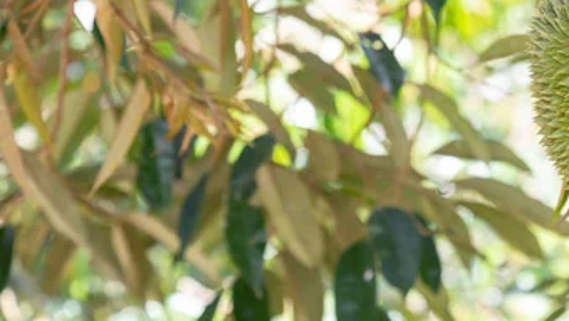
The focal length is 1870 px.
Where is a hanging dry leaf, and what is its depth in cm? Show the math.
Location: (125, 133)
Edges: (93, 194), (145, 84)
Span in pixels = sqrt((145 - 93)**2 + (194 - 84)**2) = 122 px
Physical span ~ 9.9 cm
Depth = focal length * physical span / span in pixels = 1870 * 9.9 / 122 = 151.7 cm
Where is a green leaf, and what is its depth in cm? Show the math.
Location: (247, 214)
Edges: (245, 281), (252, 142)
Span in pixels = sqrt((252 - 245)**2 + (281 - 142)**2) = 139 px
Physical span ~ 12.1 cm
Depth = focal length * physical span / span in pixels = 1870 * 12.1 / 139 = 162.8 cm
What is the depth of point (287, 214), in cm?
165.3
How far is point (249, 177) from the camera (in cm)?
162.3
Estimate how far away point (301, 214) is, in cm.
166.5
